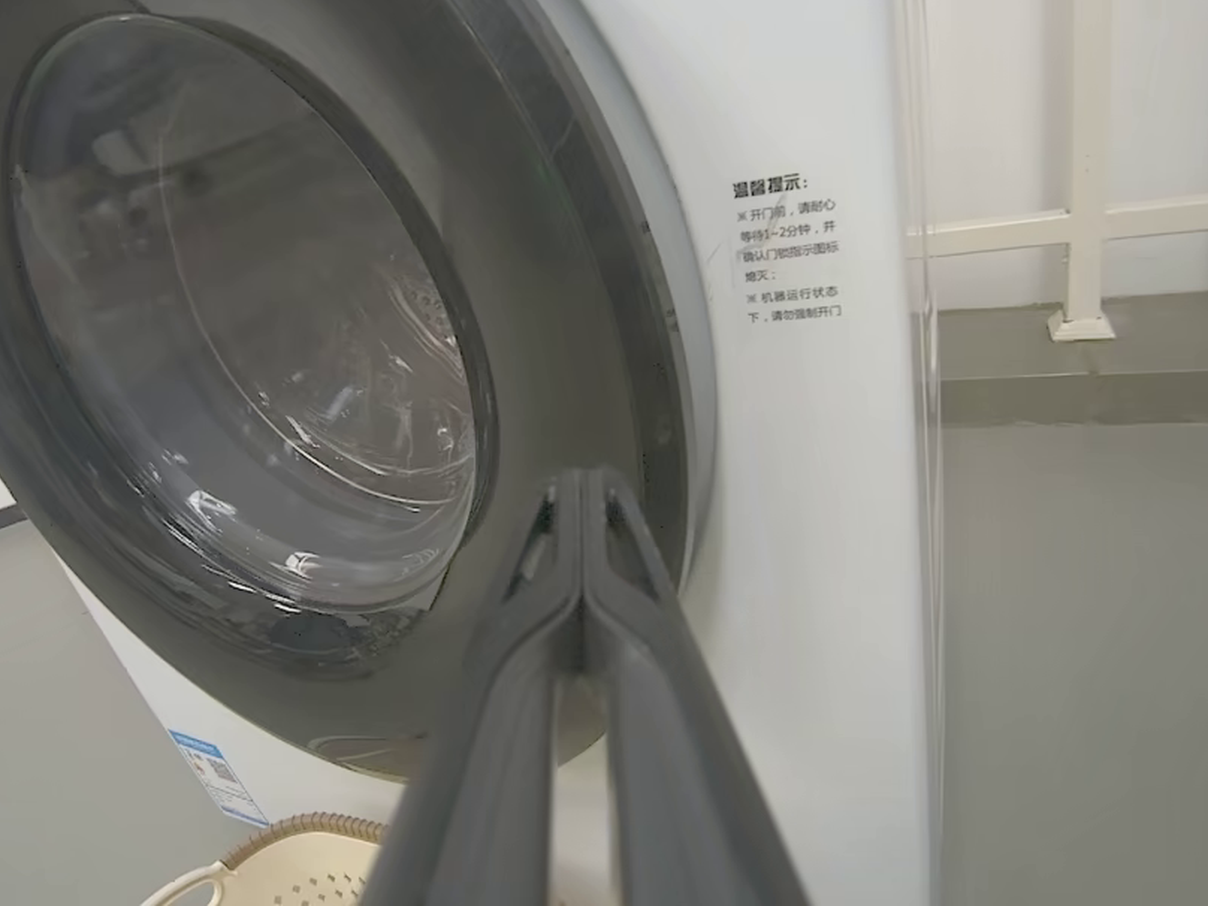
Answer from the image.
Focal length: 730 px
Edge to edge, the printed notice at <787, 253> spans 1.2 in.
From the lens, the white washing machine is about 8.3 in away.
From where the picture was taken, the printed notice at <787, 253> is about 8.4 in away.
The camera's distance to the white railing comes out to 33.5 in.
